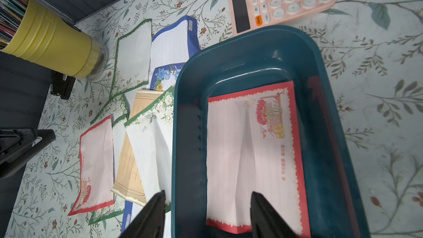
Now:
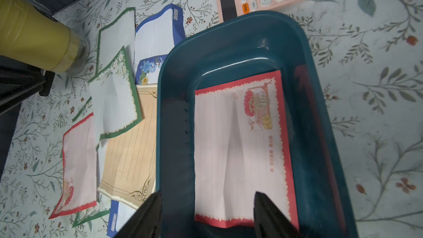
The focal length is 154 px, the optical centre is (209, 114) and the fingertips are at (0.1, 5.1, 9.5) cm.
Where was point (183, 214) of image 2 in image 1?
[195, 218]
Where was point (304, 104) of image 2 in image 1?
[317, 115]
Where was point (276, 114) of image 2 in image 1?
[288, 123]
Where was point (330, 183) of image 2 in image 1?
[344, 194]
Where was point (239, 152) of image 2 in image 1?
[251, 159]
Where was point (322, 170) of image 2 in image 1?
[336, 181]
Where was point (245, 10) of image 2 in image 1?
[258, 22]
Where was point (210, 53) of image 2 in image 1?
[224, 63]
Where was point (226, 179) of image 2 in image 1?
[237, 185]
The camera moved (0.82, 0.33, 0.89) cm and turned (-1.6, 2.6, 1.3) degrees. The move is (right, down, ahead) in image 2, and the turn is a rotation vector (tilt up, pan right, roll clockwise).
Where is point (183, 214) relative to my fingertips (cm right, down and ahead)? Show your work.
Match in image 1: (195, 218)
Lens distortion: small
With the camera's turn undone = (195, 218) rotated by (1.6, -2.6, -1.3) degrees = (191, 213)
Disparity in x = 191 − 183 = 8 px, too small to triangulate
Estimated depth ≈ 17.9 cm
Right of the camera ≈ -3.1 cm
Down from the camera ≈ 11.0 cm
From the fingertips = (right, down, depth) − fingertips = (-3.1, 11.0, 17.9) − (0.1, 5.1, 9.5) = (-3.2, 5.9, 8.4) cm
If I closed now, would that point be between the fingertips? no
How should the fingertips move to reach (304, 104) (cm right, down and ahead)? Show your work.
Match in image 1: (317, 115)
Lens distortion: small
With the camera's turn undone = (317, 115) rotated by (1.6, -2.6, -1.3) degrees = (307, 108)
Disparity in y = 108 − 104 = 4 px, too small to triangulate
Estimated depth ≈ 15.4 cm
Right of the camera = (x − centre x) × depth ÷ focal length = (304 − 209) × 15.4 ÷ 154 = 9.5 cm
Down from the camera = (y − centre y) × depth ÷ focal length = (104 − 114) × 15.4 ÷ 154 = -1.0 cm
From the fingertips = (right, down, depth) − fingertips = (9.5, -1.0, 15.4) − (0.1, 5.1, 9.5) = (9.4, -6.1, 5.9) cm
If I closed now, would that point be between the fingertips? no
